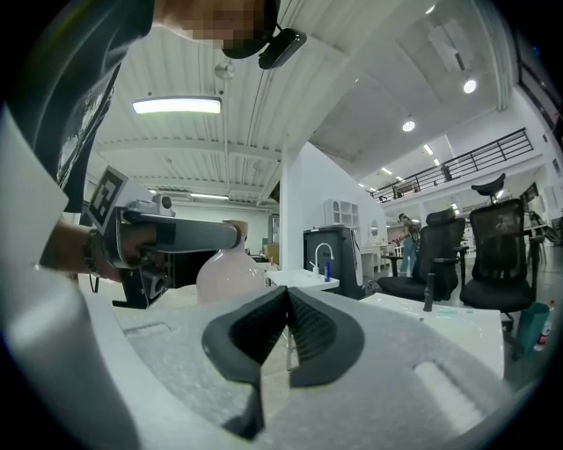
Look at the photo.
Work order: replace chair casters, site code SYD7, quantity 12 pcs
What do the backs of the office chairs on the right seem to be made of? Black mesh fabric
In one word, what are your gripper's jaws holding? Nothing
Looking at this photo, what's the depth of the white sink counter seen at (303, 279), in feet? 4.0
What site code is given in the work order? SYD7
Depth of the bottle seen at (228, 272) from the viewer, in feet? 0.4
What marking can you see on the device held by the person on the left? It has a square black-and-white marker pattern, like a printed tag.
